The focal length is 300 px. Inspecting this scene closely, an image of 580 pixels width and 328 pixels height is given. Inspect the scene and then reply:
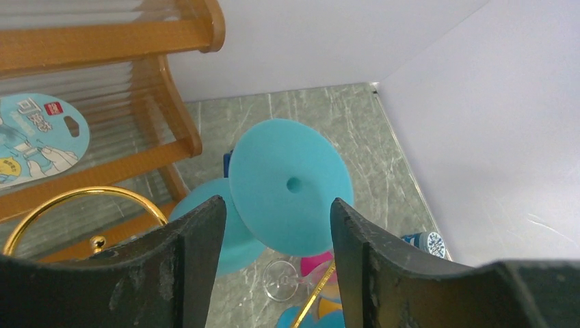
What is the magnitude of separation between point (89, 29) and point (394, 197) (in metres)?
0.656

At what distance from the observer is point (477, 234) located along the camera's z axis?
712 millimetres

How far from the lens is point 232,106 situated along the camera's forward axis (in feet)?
1.806

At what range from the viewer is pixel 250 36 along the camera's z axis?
0.405 meters

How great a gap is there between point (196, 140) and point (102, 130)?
201 millimetres

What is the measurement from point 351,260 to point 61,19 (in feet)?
0.731

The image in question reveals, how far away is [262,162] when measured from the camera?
15.1cm

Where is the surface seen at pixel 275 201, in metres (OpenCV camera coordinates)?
(-0.007, 0.018, 0.147)

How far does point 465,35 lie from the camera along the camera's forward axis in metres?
0.634

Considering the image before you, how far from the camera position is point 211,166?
0.493 meters

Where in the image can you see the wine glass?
(287, 184)

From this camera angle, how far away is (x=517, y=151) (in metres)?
0.608

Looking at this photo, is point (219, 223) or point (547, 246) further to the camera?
point (547, 246)

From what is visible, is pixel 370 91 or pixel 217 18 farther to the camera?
pixel 370 91

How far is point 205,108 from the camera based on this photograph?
0.522 m

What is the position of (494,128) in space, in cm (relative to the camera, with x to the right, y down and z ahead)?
(44.3, -8.0, 63.2)

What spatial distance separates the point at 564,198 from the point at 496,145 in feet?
0.500

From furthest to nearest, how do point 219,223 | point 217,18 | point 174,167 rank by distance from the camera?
point 174,167, point 217,18, point 219,223
